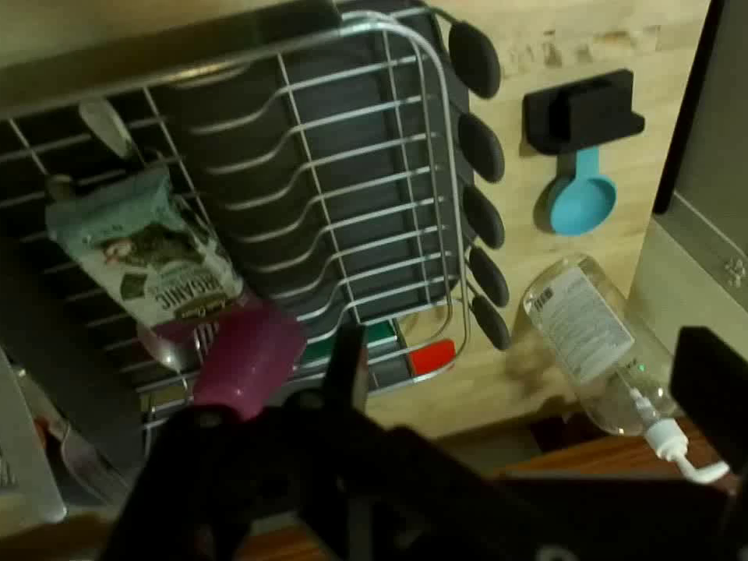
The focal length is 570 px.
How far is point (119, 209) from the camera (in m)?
0.368
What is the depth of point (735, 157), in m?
1.040
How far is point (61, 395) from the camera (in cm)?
39.3
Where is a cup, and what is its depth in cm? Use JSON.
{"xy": [249, 361], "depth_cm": 44.8}
